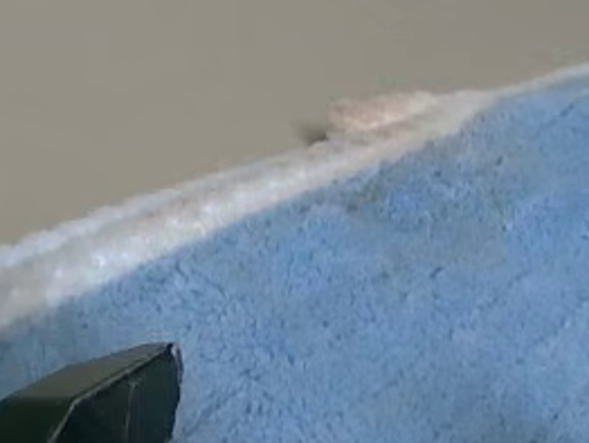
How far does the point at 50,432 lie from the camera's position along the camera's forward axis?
2.83 inches

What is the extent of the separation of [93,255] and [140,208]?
0.63 inches

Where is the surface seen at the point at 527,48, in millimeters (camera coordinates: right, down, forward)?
(71, -53, 269)

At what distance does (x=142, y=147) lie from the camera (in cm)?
18.0

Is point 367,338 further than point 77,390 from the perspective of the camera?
Yes

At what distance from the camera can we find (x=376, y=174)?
0.188m

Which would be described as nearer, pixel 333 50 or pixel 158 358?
pixel 158 358

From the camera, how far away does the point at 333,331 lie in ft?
0.475

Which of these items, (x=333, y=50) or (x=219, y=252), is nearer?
(x=219, y=252)

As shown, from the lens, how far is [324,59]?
227 mm

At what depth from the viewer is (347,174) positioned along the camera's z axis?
0.607 feet

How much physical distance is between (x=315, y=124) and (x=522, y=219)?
51 millimetres

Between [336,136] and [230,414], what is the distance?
0.087 m

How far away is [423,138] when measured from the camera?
203 mm

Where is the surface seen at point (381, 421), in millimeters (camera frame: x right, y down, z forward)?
(13, 31, 133)

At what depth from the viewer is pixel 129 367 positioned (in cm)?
9.0

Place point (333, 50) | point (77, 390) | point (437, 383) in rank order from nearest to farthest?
point (77, 390), point (437, 383), point (333, 50)

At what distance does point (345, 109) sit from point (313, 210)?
4.3cm

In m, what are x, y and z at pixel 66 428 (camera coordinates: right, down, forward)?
(-0.019, 0.017, 0.074)

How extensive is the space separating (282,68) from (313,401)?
10.8 centimetres

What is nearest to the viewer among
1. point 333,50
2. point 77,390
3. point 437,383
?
point 77,390

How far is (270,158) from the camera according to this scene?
185mm
